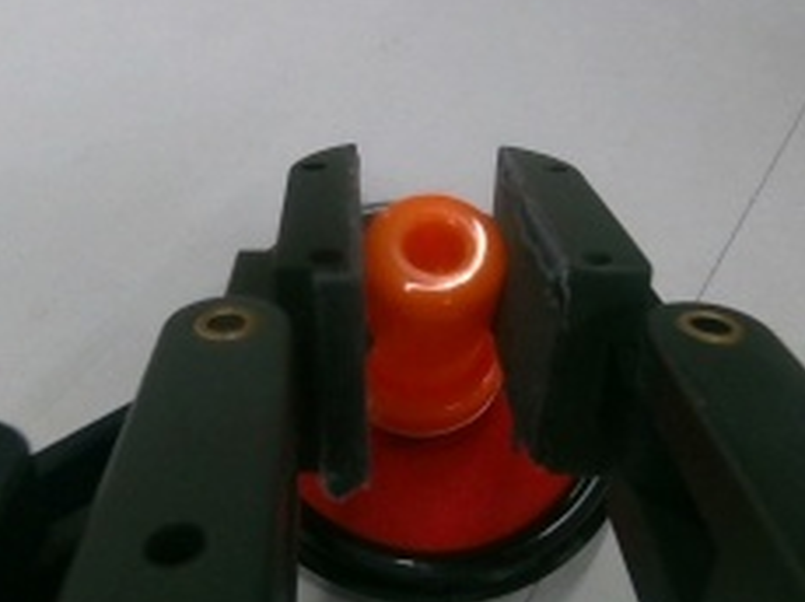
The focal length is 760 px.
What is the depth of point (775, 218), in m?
0.158
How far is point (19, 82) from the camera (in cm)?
16.2
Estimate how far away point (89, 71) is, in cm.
16.5
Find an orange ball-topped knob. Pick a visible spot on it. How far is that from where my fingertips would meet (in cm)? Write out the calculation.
Where the fingertips would meet: pixel (408, 254), depth: about 10.8 cm
Orange ball-topped knob: pixel (432, 243), depth: about 10.1 cm
Forward = object depth - fingertip depth = 10.1 - 10.8 = -0.7 cm
Right of the fingertips: about 0.3 cm
Down from the fingertips: about -0.1 cm
Total distance = sqrt(forward^2 + right^2 + down^2) = sqrt((-0.7)^2 + 0.3^2 + (-0.1)^2) = 0.8 cm
